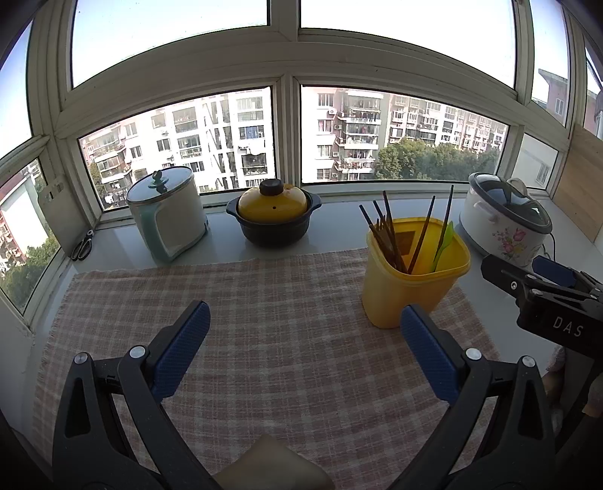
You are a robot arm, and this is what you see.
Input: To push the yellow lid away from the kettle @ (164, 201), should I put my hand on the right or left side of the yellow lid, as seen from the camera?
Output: Left
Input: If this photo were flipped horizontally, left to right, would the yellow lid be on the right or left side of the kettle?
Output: Left
